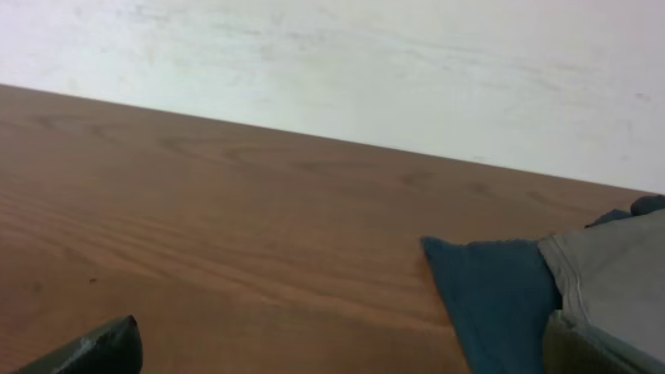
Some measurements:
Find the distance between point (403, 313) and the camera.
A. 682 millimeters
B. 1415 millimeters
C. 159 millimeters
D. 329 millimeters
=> D. 329 millimeters
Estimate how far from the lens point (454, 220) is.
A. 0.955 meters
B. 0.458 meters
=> B. 0.458 meters
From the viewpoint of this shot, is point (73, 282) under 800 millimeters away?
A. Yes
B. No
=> A. Yes
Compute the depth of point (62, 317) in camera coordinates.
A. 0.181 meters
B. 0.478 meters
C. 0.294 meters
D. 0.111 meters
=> C. 0.294 meters
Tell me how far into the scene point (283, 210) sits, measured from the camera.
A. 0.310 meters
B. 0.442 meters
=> B. 0.442 meters
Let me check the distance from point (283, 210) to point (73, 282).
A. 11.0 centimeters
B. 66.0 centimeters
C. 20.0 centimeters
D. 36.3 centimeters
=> C. 20.0 centimeters
